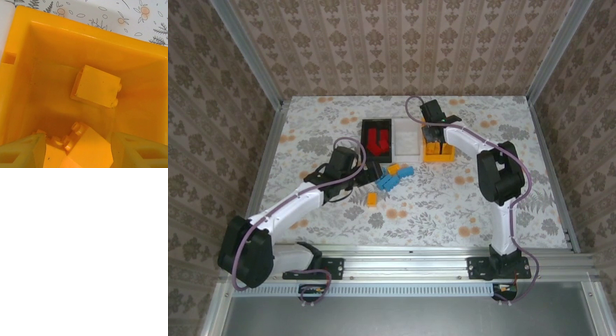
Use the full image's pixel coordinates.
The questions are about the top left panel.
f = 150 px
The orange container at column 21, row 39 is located 2.8in from the end effector's fingertips.
